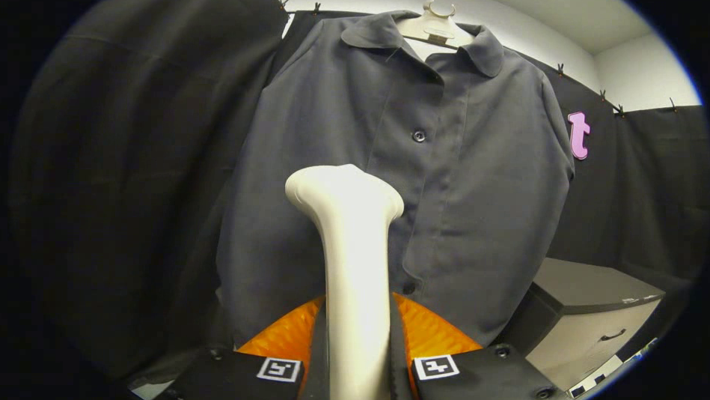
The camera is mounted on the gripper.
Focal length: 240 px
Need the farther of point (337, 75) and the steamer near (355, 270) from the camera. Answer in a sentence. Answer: Point (337, 75), it's more distant.
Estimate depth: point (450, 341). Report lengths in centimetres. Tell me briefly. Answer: Roughly 8.3 cm.
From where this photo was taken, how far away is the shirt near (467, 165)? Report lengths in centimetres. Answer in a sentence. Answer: It's 27.2 cm away.
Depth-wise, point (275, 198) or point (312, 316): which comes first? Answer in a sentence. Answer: I'd say point (312, 316).
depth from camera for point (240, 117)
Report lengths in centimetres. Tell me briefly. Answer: Close to 93.4 cm.
